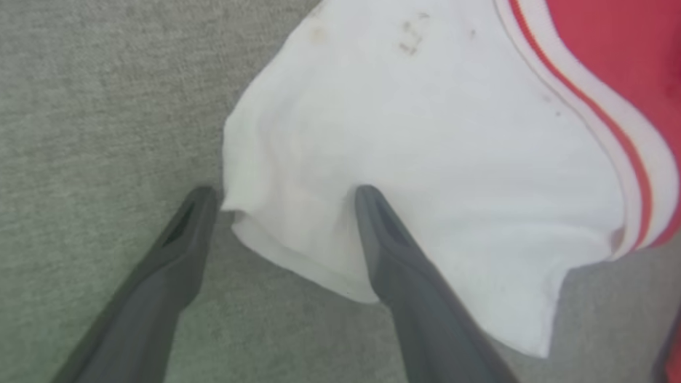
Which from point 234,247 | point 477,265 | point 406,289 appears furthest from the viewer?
point 477,265

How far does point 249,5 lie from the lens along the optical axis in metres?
0.100

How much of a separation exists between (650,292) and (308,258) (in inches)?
6.15

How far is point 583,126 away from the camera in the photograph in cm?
13.9

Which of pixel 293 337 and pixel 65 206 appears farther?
pixel 293 337

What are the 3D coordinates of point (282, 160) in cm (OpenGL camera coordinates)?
(-1.7, 0.9, -10.5)

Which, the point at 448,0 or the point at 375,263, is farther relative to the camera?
the point at 448,0

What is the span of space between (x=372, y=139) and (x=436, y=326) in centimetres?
6.1

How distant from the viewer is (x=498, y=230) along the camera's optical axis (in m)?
0.130

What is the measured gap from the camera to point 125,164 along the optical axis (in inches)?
3.56

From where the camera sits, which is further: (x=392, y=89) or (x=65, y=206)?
(x=392, y=89)

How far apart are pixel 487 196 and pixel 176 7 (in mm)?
115

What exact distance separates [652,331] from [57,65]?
24.8cm

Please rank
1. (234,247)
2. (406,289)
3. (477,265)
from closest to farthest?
(406,289) < (234,247) < (477,265)

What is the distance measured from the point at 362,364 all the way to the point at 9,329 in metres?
0.103

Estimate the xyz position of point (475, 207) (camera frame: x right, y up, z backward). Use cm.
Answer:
(4.5, -0.5, -12.6)

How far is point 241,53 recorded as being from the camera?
10.0 cm

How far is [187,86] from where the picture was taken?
0.311 feet

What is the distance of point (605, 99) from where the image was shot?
14.5 cm

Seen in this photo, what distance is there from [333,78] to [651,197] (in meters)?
0.132

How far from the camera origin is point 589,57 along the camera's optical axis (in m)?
0.143

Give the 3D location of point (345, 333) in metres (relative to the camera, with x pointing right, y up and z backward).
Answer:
(0.001, -0.045, -0.116)

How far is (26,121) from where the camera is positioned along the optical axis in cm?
8.2
